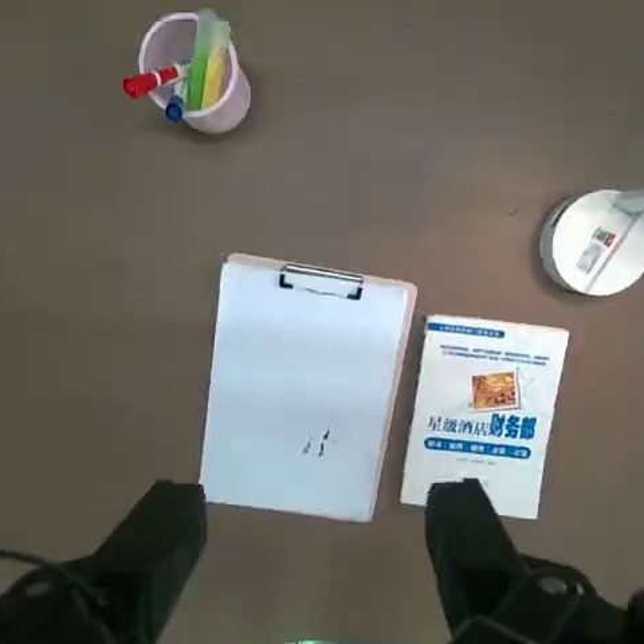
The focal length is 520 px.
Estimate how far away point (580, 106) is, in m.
0.58
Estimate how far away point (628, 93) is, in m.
0.58
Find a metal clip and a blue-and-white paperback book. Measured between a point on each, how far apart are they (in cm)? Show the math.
Metal clip: at (321, 275), depth ≈ 59.8 cm
Blue-and-white paperback book: at (486, 416), depth ≈ 62.8 cm
Difference in the image plane ≈ 25.9 cm
Depth difference = 62.8 - 59.8 = 3.0 cm
Distance = √(difference in the image plane² + depth difference²) = √(25.9² + 3.0²) = 26.1 cm
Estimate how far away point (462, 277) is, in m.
0.61
